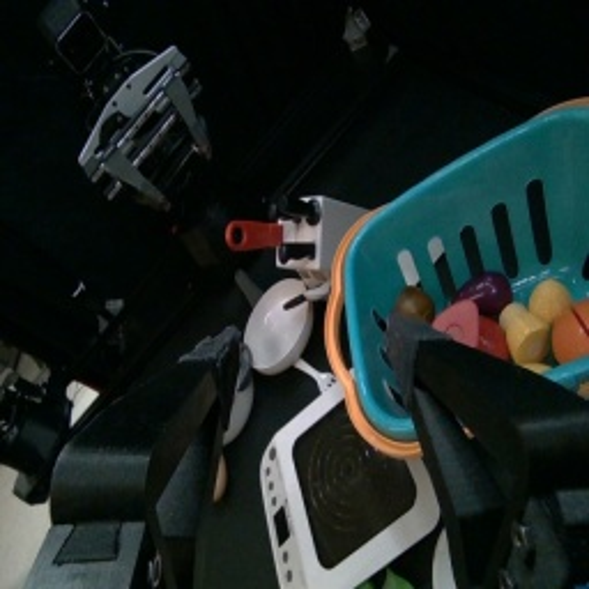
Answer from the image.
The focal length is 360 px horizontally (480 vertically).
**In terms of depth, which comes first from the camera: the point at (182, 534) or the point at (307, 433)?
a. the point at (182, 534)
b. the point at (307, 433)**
a

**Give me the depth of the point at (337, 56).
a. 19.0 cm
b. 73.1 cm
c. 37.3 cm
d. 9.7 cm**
b

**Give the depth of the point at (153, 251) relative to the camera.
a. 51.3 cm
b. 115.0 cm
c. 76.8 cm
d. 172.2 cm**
c

